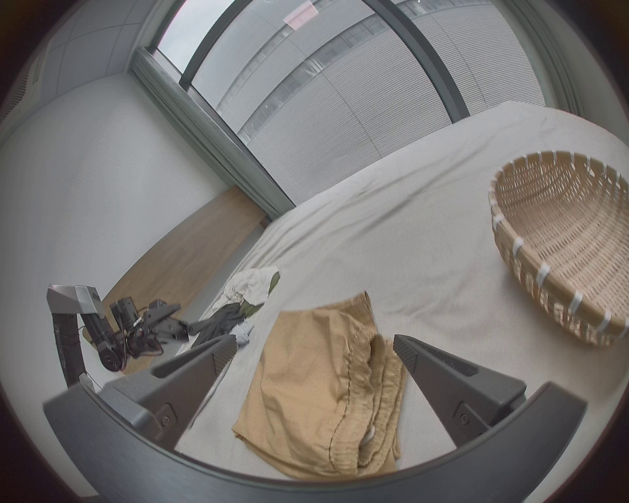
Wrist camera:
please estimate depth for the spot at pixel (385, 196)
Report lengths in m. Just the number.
0.483
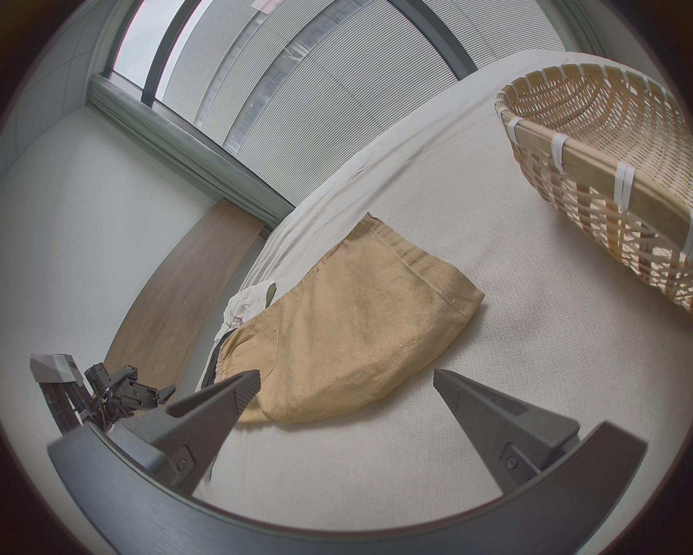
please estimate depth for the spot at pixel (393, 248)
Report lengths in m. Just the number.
0.215
